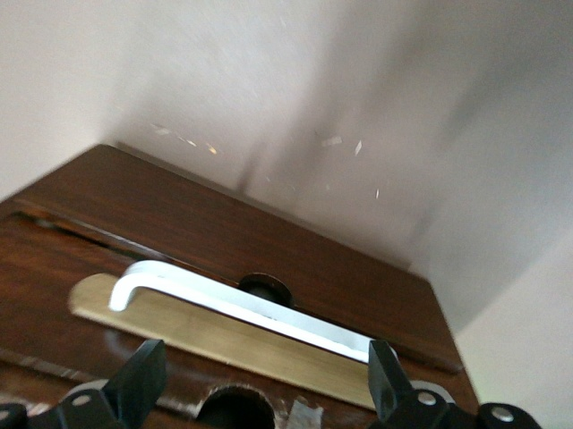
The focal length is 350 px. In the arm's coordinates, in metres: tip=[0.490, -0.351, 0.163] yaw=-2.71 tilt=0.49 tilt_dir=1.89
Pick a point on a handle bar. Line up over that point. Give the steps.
Handle bar: at (242, 299)
Spot straight below the gripper: (271, 319)
Error right in the picture ≈ -0.016 m
Error up in the picture ≈ 0.008 m
Picture right, in the arm's axes = (cos(yaw), sin(yaw)) = (cos(-2.71), sin(-2.71)) = (-0.908, -0.418)
Picture up, in the arm's axes = (-sin(yaw), cos(yaw)) = (0.418, -0.908)
Move = error right × picture right + error up × picture up = -0.016 × (-0.908, -0.418) + 0.008 × (0.418, -0.908) = (0.018, -0.001) m
Goal = tip + move = (0.490, -0.351) + (0.018, -0.001) = (0.508, -0.352) m
Length of the move = √(0.018² + (-0.001)²) = 0.018 m
Lined up before moving (within 0.02 m)? 0.018 < 0.02, so yes
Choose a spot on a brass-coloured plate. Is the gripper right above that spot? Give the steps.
Brass-coloured plate: at (205, 331)
Spot straight below the gripper: (271, 319)
Error right in the picture ≈ -0.037 m
Error up in the picture ≈ -0.014 m
Picture right, in the arm's axes = (cos(yaw), sin(yaw)) = (cos(-2.71), sin(-2.71)) = (-0.908, -0.418)
Picture up, in the arm's axes = (-sin(yaw), cos(yaw)) = (0.418, -0.908)
Move = error right × picture right + error up × picture up = -0.037 × (-0.908, -0.418) + (-0.014) × (0.418, -0.908) = (0.028, 0.028) m
Goal = tip + move = (0.490, -0.351) + (0.028, 0.028) = (0.518, -0.323) m
Length of the move = √(0.028² + 0.028²) = 0.040 m
Lined up (within 0.02 m)? 0.040 ≥ 0.02, so no
